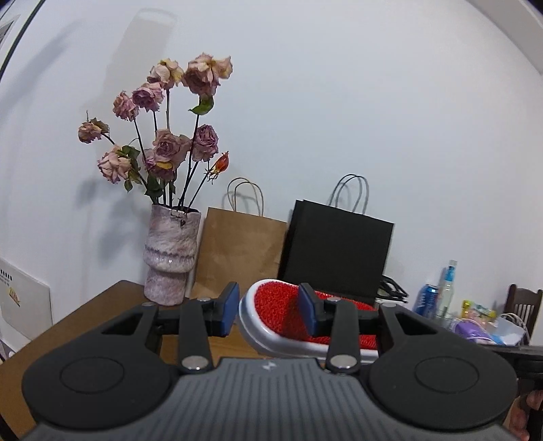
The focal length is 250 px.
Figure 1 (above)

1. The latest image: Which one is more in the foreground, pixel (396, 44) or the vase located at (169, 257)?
The vase located at (169, 257)
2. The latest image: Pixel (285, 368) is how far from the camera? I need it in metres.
Approx. 0.057 m
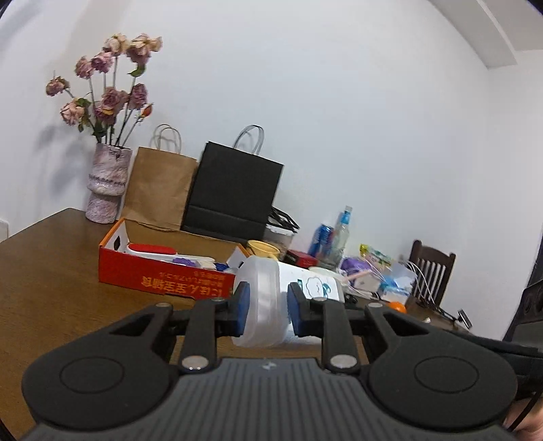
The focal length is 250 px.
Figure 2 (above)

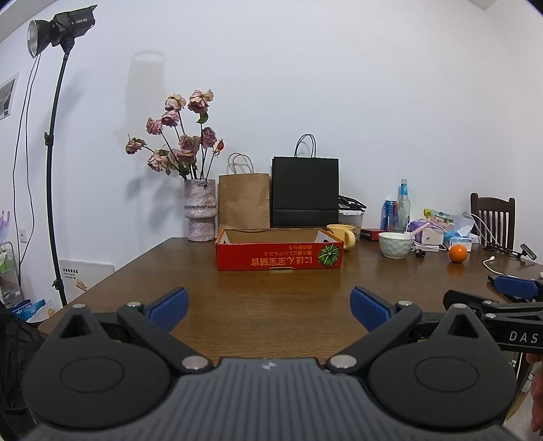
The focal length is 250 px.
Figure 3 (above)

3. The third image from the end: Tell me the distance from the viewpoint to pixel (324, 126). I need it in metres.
Approx. 0.665 m
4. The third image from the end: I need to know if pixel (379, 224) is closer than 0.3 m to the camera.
Nope
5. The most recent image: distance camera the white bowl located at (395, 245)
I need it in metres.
Approx. 0.700 m
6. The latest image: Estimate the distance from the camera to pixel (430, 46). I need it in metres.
Approx. 0.919 m
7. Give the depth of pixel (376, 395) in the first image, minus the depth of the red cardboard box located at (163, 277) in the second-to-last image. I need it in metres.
-0.378 m
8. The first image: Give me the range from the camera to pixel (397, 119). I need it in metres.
Approx. 0.675 m
